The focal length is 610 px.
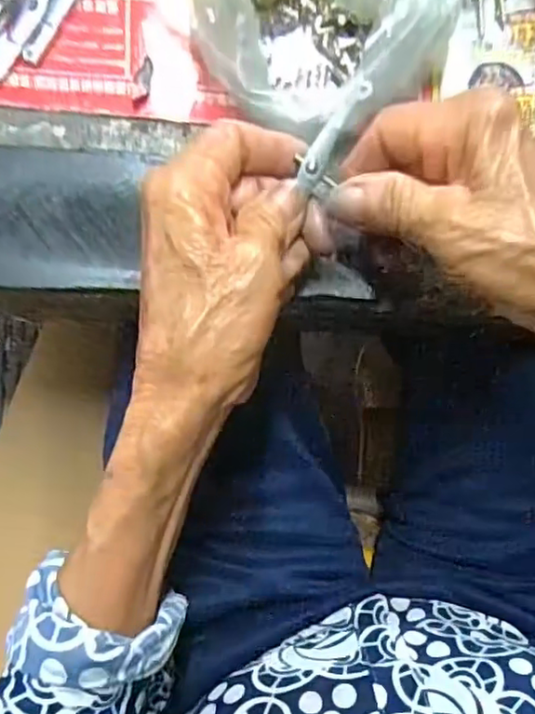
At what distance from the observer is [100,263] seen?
29.0 centimetres

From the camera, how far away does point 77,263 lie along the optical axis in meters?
0.29

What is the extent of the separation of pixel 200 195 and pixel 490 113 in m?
0.10

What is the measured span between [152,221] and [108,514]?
0.10 metres

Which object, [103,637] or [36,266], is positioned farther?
[36,266]

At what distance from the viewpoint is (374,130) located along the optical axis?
0.830ft

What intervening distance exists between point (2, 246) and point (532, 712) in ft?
0.99

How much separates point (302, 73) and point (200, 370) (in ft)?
0.58

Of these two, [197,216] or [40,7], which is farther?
[40,7]

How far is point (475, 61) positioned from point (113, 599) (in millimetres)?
303

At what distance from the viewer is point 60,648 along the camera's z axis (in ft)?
0.72

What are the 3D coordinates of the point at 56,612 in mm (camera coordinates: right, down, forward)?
(-78, 96, 226)

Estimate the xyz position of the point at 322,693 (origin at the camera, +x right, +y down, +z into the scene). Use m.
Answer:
(0.024, 0.154, 0.257)

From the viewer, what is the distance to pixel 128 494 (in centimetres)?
22.1

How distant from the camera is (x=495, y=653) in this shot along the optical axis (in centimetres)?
26.8

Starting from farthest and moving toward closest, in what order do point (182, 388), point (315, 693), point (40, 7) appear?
point (40, 7) → point (315, 693) → point (182, 388)

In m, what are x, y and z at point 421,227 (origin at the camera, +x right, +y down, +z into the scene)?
(0.056, -0.044, 0.228)

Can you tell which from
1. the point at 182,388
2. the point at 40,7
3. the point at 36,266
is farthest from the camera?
the point at 40,7

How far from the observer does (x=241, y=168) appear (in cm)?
25.8

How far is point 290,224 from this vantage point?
258 mm

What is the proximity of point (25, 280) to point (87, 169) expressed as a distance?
5.6cm

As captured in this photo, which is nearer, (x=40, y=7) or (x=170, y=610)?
(x=170, y=610)

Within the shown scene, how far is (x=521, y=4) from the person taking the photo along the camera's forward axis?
1.096 ft
